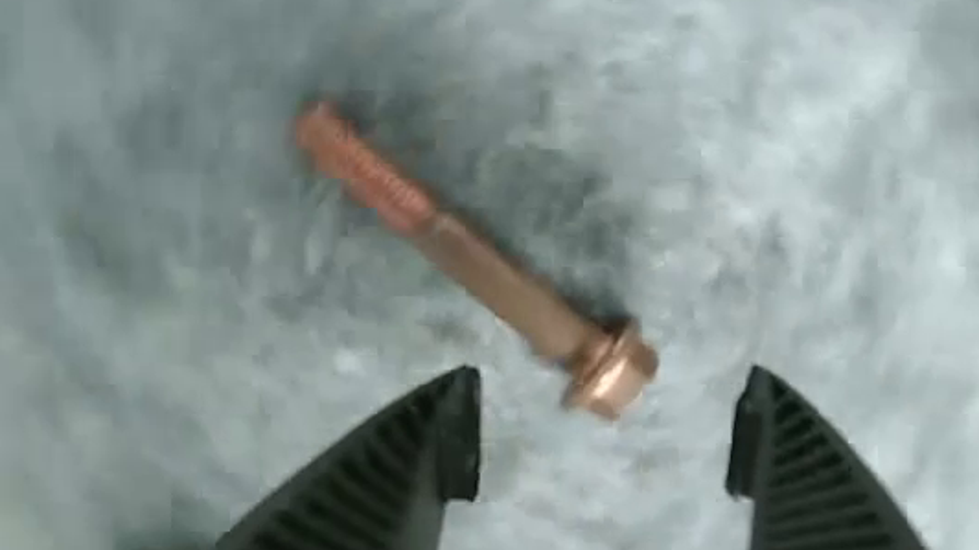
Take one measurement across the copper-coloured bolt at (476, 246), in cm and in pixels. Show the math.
Actual size ≈ 7.7 cm
Edge pixels: (320, 101), (636, 396)
Size in the image = √((636 − 320)² + (396 − 101)²) = 432 px
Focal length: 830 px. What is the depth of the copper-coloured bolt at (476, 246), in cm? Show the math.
Distance = focal length × actual size / size in the image = 830 × 7.7 / 432 = 14.8 cm
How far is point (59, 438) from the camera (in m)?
0.170
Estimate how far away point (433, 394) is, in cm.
11.3
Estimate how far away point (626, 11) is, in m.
0.139
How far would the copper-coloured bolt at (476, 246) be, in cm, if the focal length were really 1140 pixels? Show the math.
Distance = focal length × actual size / size in the image = 1140 × 7.7 / 432 = 20.3 cm
